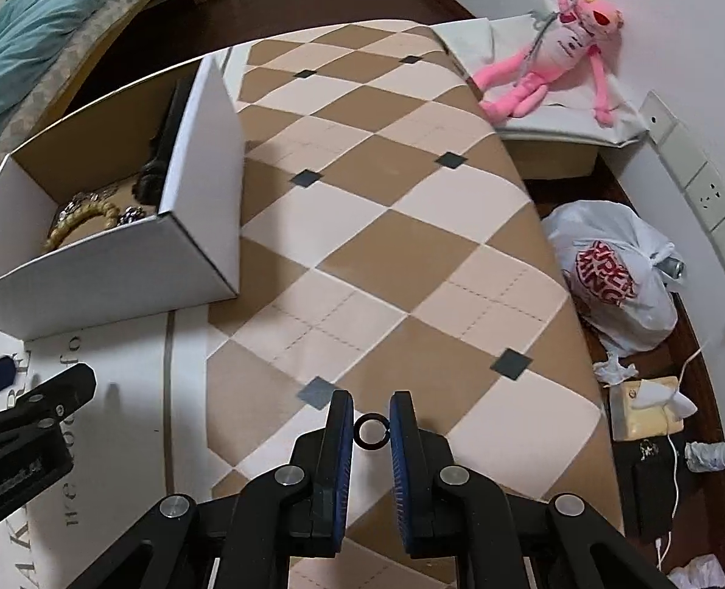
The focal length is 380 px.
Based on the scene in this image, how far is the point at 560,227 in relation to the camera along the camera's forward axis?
1.953 feet

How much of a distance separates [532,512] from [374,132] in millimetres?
217

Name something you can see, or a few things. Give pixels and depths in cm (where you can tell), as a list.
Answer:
- box (87, 282): 13.9 cm
- pink plush toy (550, 58): 55.6 cm
- white plastic bag (610, 277): 45.2 cm
- bottle (717, 455)

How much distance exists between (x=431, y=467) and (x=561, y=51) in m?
0.772

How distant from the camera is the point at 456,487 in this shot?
69 mm

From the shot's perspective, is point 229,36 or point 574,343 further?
point 229,36

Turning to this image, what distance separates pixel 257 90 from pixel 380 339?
0.221m

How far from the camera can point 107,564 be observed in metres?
0.041

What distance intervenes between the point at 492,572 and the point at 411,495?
28 mm

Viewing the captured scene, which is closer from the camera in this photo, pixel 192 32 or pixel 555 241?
pixel 555 241

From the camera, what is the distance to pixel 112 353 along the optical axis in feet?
0.563

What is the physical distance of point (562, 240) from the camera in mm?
574

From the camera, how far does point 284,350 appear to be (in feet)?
0.542

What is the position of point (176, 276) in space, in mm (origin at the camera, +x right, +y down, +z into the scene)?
(-82, -8, 151)

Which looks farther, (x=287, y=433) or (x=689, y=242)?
(x=689, y=242)

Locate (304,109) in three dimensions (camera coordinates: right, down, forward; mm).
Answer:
(-41, -129, 238)

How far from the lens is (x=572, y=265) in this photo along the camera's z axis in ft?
1.736

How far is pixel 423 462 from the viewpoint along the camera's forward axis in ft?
0.261
